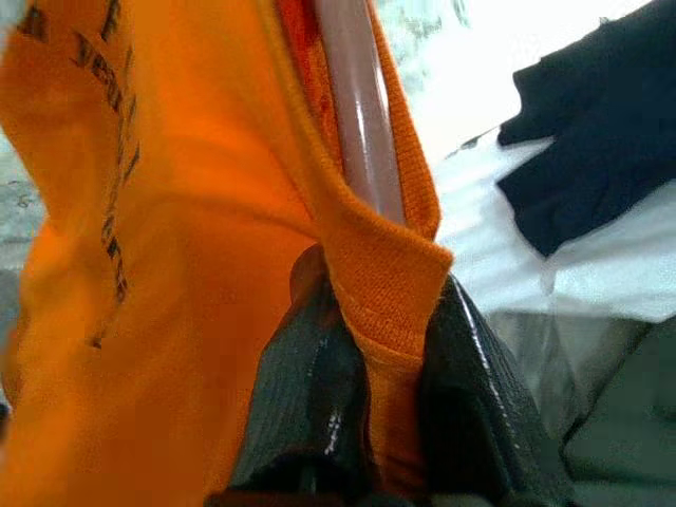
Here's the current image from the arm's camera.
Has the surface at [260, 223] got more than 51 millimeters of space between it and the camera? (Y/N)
Y
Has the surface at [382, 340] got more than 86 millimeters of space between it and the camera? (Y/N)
N
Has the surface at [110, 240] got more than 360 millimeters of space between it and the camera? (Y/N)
N
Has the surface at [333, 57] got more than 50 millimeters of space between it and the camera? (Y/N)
Y
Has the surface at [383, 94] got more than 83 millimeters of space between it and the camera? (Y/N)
N
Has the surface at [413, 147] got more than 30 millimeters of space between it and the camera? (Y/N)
Y
